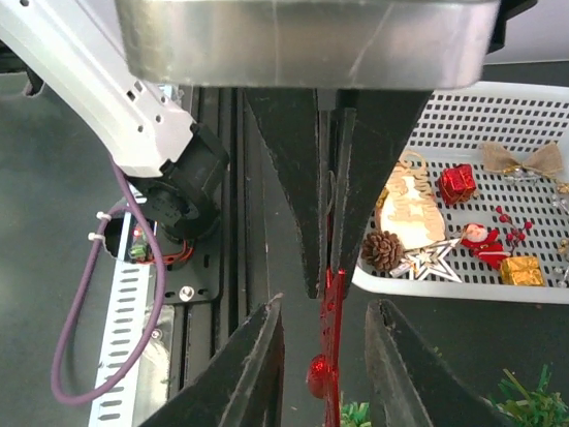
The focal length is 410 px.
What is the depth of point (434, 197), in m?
0.509
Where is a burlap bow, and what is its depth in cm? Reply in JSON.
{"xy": [543, 162], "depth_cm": 52.9}
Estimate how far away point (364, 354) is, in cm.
41.0
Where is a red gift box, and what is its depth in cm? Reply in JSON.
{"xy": [456, 184], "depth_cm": 48.1}
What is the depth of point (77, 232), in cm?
47.7
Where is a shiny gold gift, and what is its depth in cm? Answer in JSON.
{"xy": [520, 271], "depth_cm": 42.3}
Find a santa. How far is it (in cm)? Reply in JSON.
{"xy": [481, 241], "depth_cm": 46.0}
